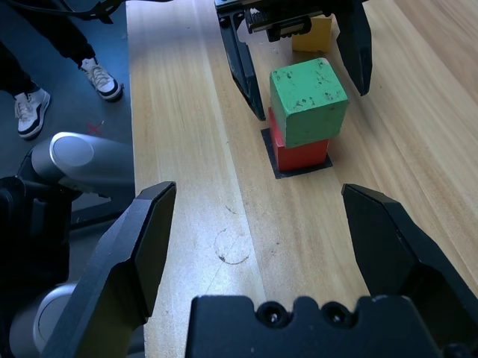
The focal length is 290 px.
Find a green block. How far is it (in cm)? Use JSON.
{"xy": [309, 101], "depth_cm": 18.2}
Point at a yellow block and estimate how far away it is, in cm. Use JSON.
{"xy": [314, 41], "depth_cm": 29.8}
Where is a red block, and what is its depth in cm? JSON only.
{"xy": [311, 154], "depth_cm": 23.2}
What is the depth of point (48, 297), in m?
0.332
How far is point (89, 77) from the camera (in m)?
1.541
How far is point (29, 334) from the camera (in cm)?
31.0
